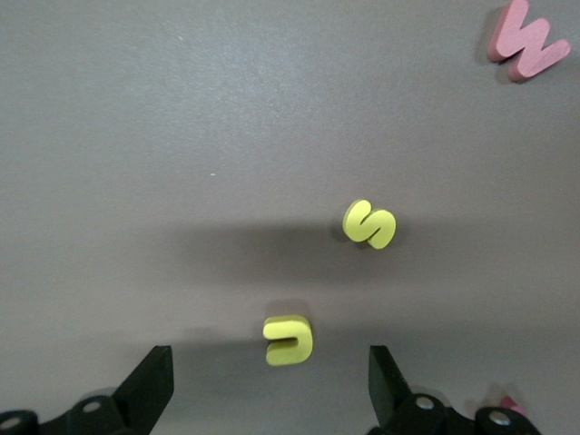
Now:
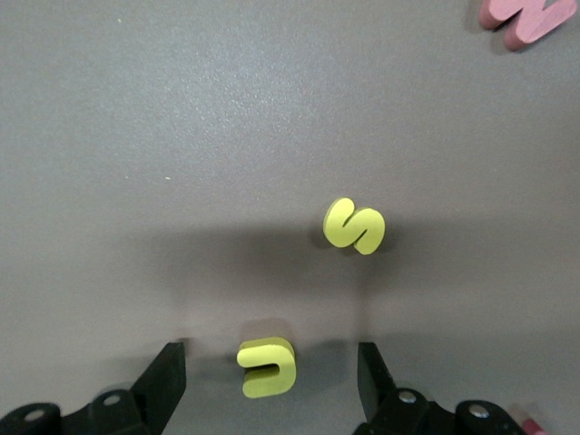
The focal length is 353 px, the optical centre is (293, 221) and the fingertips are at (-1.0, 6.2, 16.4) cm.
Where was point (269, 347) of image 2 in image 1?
[290, 323]
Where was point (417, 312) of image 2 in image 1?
[419, 300]
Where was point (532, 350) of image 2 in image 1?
[515, 338]
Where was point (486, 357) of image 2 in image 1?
[475, 342]
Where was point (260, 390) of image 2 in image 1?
[281, 358]
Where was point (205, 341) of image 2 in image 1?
[234, 318]
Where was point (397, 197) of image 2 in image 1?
[407, 201]
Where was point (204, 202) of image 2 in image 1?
[243, 197]
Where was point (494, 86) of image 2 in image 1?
[496, 111]
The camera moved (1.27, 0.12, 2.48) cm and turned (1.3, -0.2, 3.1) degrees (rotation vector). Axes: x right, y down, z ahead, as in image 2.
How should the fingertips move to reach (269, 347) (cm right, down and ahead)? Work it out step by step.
Match in image 1: (290, 323)
Lens distortion: small
With the camera's turn undone = (290, 323) rotated by (-1.3, 0.2, -3.1) degrees = (297, 332)
Shift in x = 297 - 269 = 28 px
Pixels from centre = 297 - 293 = 4 px
Depth = (focal length * move right - pixels from centre * move ahead) / shift = (353 * 1.27 - 4 * 2.48) / 28 = (448.31 - 9.92) / 28 = 438.39 / 28 = 15.7 cm
Right of the camera = (x - centre x) * depth / focal length = (269 - 293) * 15.7 / 353 = -1.1 cm
Down from the camera = (y - centre y) * depth / focal length = (347 - 221) * 15.7 / 353 = 5.6 cm
From the fingertips = (right, down, depth) - fingertips = (-1.1, 5.6, 15.7) - (-1.0, 6.2, 16.4) = (-0.1, -0.6, -0.7) cm
Between the fingers? yes
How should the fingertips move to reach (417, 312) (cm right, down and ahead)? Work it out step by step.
Match in image 1: (419, 300)
Lens distortion: small
With the camera's turn undone = (419, 300) rotated by (-1.3, 0.2, -3.1) degrees = (425, 302)
Shift in y = 302 - 312 = -10 px
Pixels from centre = 302 - 221 = 81 px
Depth = (focal length * move down - pixels from centre * move ahead) / shift = (353 * 0.12 - 81 * 2.48) / (-10) = (42.36 - 200.88) / (-10) = -158.52 / (-10) = 15.9 cm
Right of the camera = (x - centre x) * depth / focal length = (417 - 293) * 15.9 / 353 = 5.6 cm
Down from the camera = (y - centre y) * depth / focal length = (312 - 221) * 15.9 / 353 = 4.1 cm
From the fingertips = (right, down, depth) - fingertips = (5.6, 4.1, 15.9) - (-1.0, 6.2, 16.4) = (6.6, -2.1, -0.5) cm
Between the fingers? no
